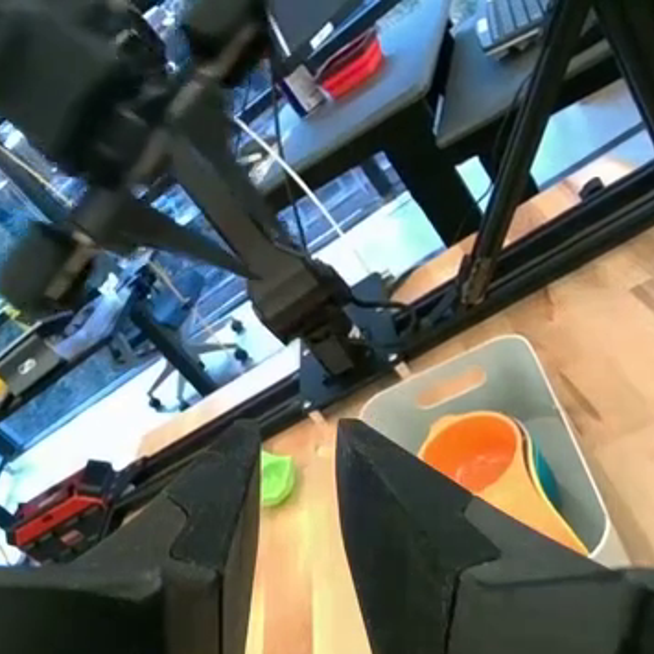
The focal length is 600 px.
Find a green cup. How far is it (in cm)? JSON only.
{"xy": [277, 483], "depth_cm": 58.7}
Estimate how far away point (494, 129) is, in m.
0.819
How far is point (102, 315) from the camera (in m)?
2.096
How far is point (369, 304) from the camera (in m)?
0.654
